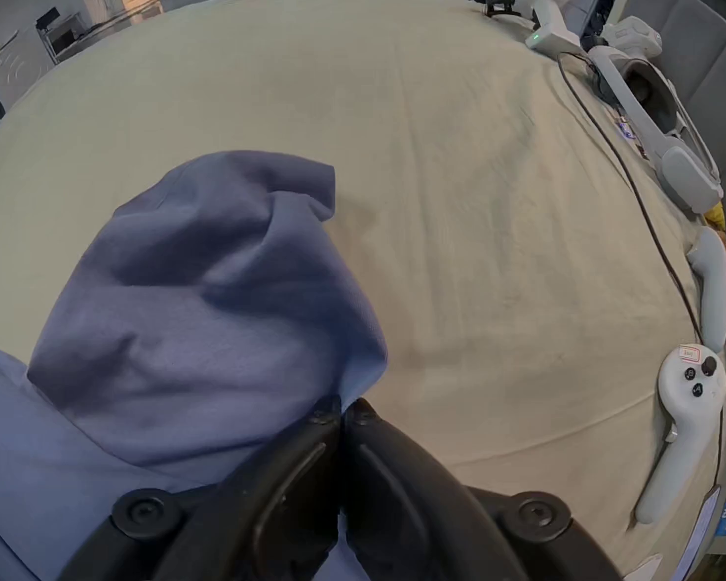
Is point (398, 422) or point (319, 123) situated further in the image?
point (319, 123)

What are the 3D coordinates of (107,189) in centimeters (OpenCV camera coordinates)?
(-17.4, -6.7, 12.9)

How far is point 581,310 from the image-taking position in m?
0.125

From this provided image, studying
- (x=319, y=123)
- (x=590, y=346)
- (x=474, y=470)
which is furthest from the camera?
(x=319, y=123)

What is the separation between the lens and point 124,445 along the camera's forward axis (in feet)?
0.263

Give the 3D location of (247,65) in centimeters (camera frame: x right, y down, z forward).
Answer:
(-10.2, -20.2, 18.4)

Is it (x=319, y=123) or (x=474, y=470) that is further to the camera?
(x=319, y=123)

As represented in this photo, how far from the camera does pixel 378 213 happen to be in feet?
0.438

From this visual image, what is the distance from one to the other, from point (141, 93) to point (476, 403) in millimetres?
365

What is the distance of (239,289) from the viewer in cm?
10.9

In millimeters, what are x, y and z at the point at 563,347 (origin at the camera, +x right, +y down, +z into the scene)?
(101, 30, 117)

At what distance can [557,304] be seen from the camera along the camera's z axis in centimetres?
12.5

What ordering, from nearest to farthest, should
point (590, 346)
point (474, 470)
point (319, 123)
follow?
point (474, 470), point (590, 346), point (319, 123)

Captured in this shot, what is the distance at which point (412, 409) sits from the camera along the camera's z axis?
10.4 centimetres

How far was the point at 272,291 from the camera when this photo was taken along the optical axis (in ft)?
0.362

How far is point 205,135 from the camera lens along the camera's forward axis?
14.8cm

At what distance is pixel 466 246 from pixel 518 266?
0.031m

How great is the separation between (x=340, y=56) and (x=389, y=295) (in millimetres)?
228

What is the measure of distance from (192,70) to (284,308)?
10.58 inches

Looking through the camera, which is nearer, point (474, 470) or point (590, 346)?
point (474, 470)

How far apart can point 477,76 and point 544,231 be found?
17.8 cm

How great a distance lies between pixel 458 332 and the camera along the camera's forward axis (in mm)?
116

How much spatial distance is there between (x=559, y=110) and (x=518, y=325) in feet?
0.811
